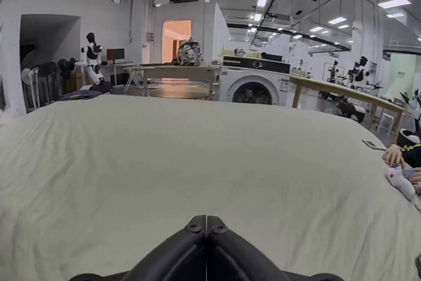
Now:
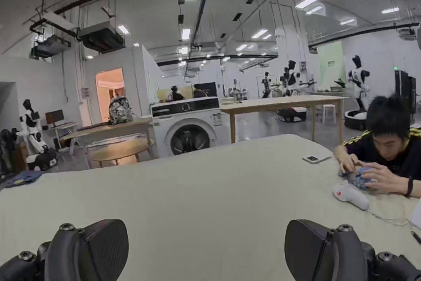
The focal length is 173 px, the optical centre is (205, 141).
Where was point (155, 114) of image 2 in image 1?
[225, 63]
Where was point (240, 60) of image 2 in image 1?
[311, 43]
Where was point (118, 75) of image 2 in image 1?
[186, 27]
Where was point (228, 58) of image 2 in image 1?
[299, 36]
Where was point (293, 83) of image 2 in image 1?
[360, 80]
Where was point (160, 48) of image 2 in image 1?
[232, 10]
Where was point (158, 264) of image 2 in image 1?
[221, 178]
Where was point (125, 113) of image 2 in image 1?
[194, 57]
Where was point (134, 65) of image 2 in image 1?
[204, 20]
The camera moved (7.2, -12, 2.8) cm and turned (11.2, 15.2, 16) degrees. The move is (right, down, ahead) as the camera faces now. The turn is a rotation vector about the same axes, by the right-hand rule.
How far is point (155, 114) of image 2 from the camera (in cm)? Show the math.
Same point in image 1: (225, 63)
Lens distortion: too large to triangulate
Estimated depth: about 136.8 cm
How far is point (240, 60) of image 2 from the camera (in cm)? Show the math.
Same point in image 1: (311, 43)
Lens distortion: too large to triangulate
Estimated depth: about 732.9 cm
